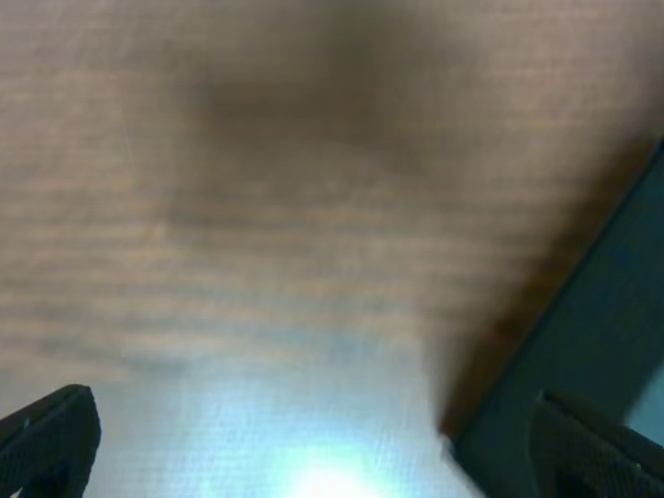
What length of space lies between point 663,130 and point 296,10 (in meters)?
0.19

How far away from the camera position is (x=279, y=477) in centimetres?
21.3

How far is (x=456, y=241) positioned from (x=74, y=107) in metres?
0.19

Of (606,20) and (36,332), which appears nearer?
(36,332)

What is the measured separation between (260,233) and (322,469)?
11.3cm

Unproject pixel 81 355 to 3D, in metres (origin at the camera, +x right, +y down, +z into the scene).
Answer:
(-0.114, 0.048, 0.206)

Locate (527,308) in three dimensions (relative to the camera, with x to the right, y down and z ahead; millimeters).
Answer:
(92, 28, 225)

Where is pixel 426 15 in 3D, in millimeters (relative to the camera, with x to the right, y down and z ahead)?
(45, -111, 224)

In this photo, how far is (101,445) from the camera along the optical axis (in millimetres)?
206

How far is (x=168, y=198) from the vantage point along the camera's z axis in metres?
0.21

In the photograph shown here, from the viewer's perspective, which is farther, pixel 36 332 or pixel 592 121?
pixel 592 121

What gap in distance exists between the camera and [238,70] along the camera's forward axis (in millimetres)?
215

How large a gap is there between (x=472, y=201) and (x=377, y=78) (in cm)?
7.3

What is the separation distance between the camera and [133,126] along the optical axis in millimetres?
210

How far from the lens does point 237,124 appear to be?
21.5 cm

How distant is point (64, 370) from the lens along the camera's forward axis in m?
0.20

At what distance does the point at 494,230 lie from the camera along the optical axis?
0.23 metres

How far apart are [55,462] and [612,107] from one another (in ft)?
0.86

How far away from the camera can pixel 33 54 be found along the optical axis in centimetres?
20.7

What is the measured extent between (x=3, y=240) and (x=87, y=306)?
0.05 meters
